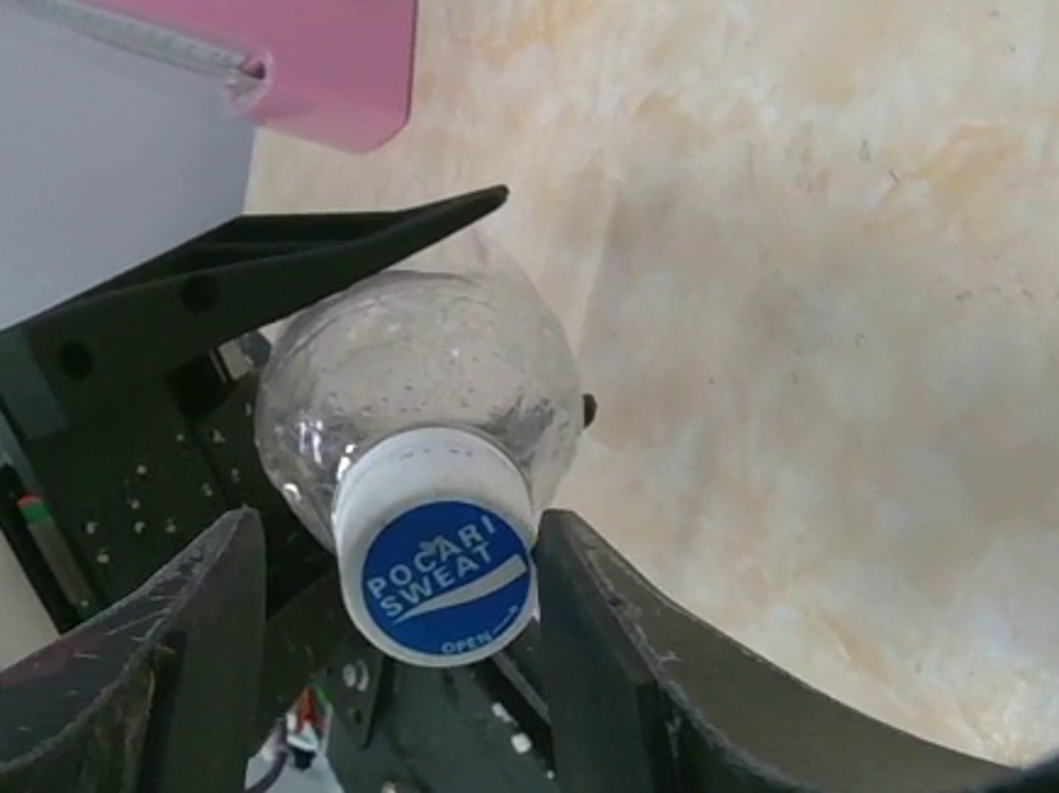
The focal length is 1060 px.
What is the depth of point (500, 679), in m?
0.398
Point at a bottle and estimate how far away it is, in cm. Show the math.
Location: (419, 385)
Edge pixels: (308, 527), (580, 391)
Apparent span = sqrt((580 - 308)^2 + (527 - 391)^2) = 304 px
True span ≈ 5.9 cm
Distance = focal length * true span / apparent span = 1060 * 5.9 / 304 = 20.6 cm
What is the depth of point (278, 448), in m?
0.204
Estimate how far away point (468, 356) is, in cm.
19.5
